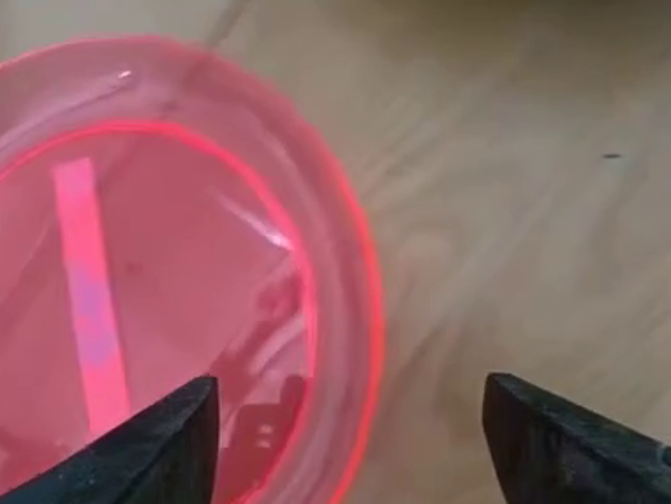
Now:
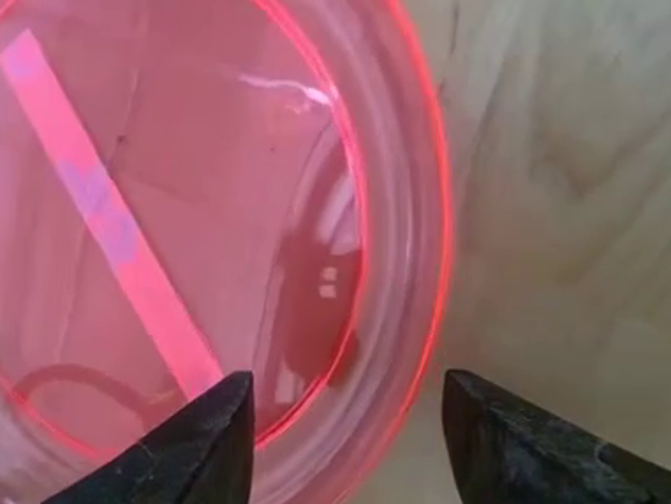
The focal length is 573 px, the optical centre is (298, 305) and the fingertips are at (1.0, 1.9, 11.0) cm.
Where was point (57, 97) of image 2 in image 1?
[90, 215]
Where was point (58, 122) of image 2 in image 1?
[84, 235]
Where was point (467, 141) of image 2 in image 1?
[395, 369]
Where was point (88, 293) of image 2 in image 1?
[51, 376]
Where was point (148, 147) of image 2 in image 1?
[152, 284]
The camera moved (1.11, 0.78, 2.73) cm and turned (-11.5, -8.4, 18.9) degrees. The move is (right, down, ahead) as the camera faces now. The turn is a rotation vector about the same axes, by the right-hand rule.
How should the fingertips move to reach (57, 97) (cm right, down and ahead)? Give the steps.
In image 1: (90, 215)
Lens distortion: small
Corrected for the turn = (90, 215) rotated by (11.5, 8.4, -18.9) degrees = (137, 161)
Shift in x = 137 - 57 = 80 px
Pixels from centre = 137 - 298 = -161 px
Depth = (focal length * move right - pixels from centre * move ahead) / shift = (573 * 1.11 - (-161) * 2.73) / 80 = (636.03 - (-439.53)) / 80 = 1075.56 / 80 = 13.4 cm
Right of the camera = (x - centre x) * depth / focal length = (57 - 298) * 13.4 / 573 = -5.6 cm
Down from the camera = (y - centre y) * depth / focal length = (97 - 305) * 13.4 / 573 = -4.9 cm
From the fingertips = (right, down, depth) - fingertips = (-5.6, -4.9, 13.4) - (1.0, 1.9, 11.0) = (-6.6, -6.8, 2.4) cm
Is that point where the fingertips would close? no
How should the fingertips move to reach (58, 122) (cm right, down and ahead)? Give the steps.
In image 1: (84, 235)
Lens distortion: small
Corrected for the turn = (84, 235) rotated by (11.5, 8.4, -18.9) degrees = (139, 182)
Shift in x = 139 - 58 = 81 px
Pixels from centre = 139 - 298 = -159 px
Depth = (focal length * move right - pixels from centre * move ahead) / shift = (573 * 1.11 - (-159) * 2.73) / 81 = (636.03 - (-434.07)) / 81 = 1070.1 / 81 = 13.2 cm
Right of the camera = (x - centre x) * depth / focal length = (58 - 298) * 13.2 / 573 = -5.5 cm
Down from the camera = (y - centre y) * depth / focal length = (122 - 305) * 13.2 / 573 = -4.2 cm
From the fingertips = (right, down, depth) - fingertips = (-5.5, -4.2, 13.2) - (1.0, 1.9, 11.0) = (-6.5, -6.1, 2.2) cm
Is that point where the fingertips would close? no
